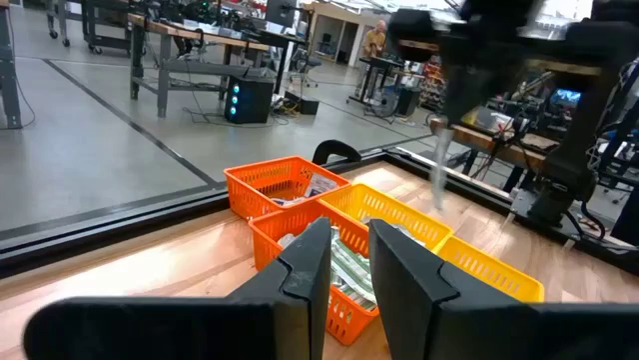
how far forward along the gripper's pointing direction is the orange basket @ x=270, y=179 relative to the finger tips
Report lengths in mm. Approx. 369 mm.
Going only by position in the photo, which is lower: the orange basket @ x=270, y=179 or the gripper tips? The gripper tips.
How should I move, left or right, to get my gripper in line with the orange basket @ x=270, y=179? Left.
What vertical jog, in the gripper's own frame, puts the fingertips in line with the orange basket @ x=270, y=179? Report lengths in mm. Down 108 mm.
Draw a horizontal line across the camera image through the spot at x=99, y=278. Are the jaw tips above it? Yes.
